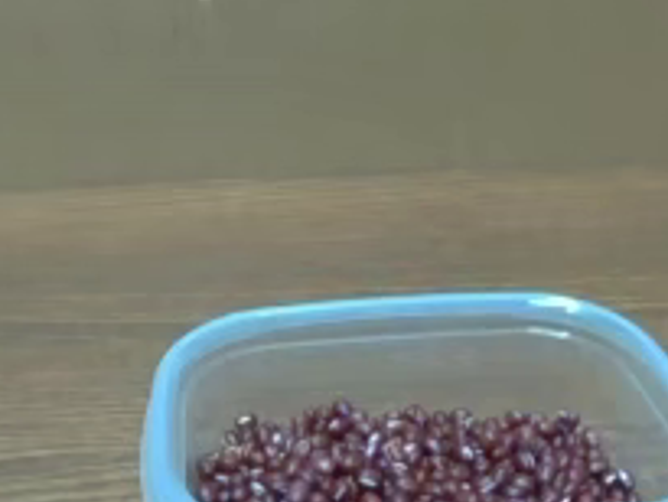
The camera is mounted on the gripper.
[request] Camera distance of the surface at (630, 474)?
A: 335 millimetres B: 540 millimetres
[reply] A
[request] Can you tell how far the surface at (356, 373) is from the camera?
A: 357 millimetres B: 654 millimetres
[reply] A
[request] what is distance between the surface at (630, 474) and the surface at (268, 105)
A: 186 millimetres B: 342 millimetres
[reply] B
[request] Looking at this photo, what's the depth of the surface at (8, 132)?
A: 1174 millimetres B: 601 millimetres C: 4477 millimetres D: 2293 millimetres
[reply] B
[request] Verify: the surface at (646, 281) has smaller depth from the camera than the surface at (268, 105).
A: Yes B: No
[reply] A
